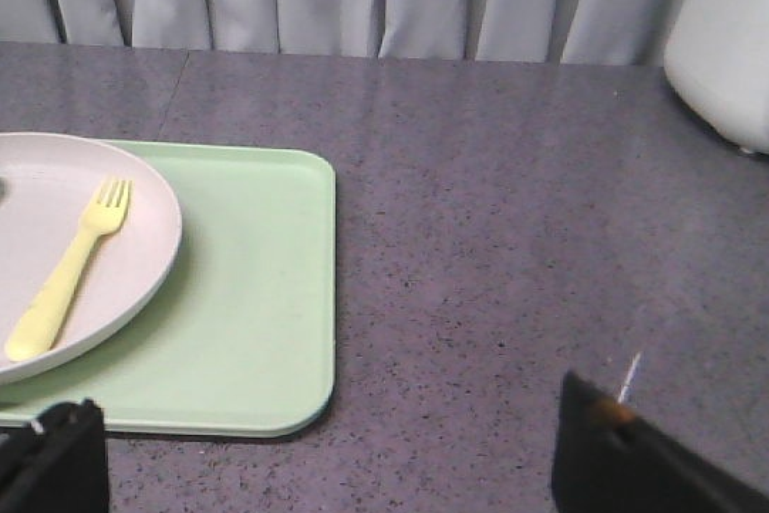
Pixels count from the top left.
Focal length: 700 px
**How far should I advance the hand so its fingertips are level with the light-green tray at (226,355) (inches)?**
9.3

**Does the light-green tray appear on the right-hand side relative to the gripper? True or false?**
False

